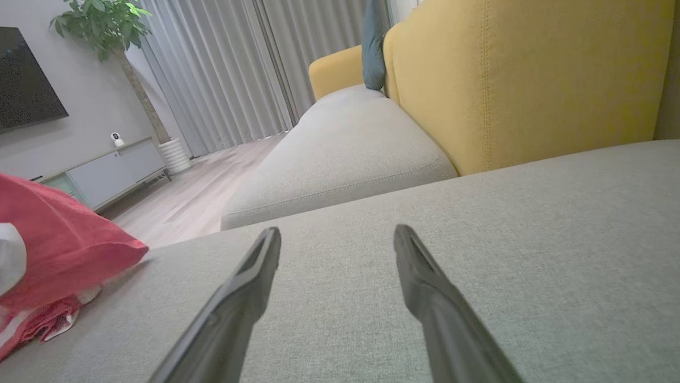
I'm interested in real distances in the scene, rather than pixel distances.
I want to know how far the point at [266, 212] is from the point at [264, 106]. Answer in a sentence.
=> The vector from the point at [266, 212] to the point at [264, 106] has a length of 11.2 feet.
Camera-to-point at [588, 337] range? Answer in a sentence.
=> From where the picture was taken, the point at [588, 337] is about 0.5 feet away.
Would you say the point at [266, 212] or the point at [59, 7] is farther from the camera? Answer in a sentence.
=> Of the point at [266, 212] and the point at [59, 7], the more remote from the camera is the point at [59, 7].
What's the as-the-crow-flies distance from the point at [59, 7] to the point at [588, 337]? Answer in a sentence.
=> Measured in 3D, the distance from the point at [59, 7] to the point at [588, 337] is 13.3 feet.
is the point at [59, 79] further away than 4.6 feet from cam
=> yes
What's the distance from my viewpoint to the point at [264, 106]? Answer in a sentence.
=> The distance between the lens and the point at [264, 106] is 12.2 feet.
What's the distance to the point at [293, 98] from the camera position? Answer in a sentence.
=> From the lens, the point at [293, 98] is about 12.1 feet away.
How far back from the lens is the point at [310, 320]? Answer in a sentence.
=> The point at [310, 320] has a depth from the camera of 0.7 feet.
